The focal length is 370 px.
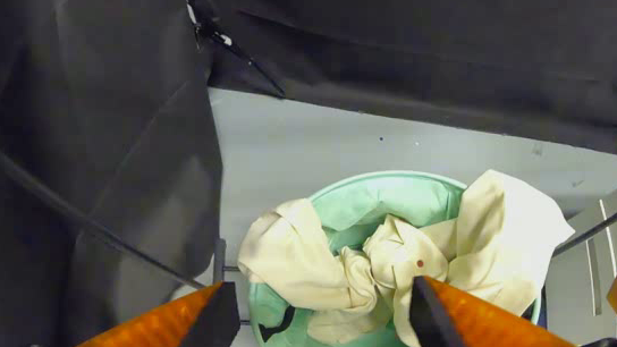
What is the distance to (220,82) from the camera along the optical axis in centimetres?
131.8

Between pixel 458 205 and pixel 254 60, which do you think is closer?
pixel 458 205

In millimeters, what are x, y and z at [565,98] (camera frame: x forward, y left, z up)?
(988, -879, 265)

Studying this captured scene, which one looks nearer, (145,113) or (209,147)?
(145,113)

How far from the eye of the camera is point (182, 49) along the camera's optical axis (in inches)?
34.47

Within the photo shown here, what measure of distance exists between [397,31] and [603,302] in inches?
38.64

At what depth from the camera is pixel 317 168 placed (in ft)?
3.933

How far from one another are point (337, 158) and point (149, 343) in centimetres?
112.8

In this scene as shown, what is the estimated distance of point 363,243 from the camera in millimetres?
687

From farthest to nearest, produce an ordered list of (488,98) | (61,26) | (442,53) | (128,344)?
1. (488,98)
2. (442,53)
3. (61,26)
4. (128,344)

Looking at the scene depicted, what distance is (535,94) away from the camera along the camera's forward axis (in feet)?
3.319

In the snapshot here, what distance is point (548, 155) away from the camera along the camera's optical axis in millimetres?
1199

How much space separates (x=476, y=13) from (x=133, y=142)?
3.158ft

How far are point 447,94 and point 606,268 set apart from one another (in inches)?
31.55

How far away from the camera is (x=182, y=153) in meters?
1.014

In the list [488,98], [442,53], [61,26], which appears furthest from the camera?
[488,98]

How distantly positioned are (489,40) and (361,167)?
615 mm

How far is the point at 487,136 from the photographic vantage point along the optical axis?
4.096 ft

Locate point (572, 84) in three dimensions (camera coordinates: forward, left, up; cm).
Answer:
(91.9, -86.1, 30.2)

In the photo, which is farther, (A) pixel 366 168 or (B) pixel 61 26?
(A) pixel 366 168

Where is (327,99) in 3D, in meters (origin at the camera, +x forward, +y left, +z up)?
(1.266, -0.066, 0.300)

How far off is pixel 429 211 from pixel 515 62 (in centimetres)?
67.1

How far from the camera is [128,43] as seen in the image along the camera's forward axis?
716 mm
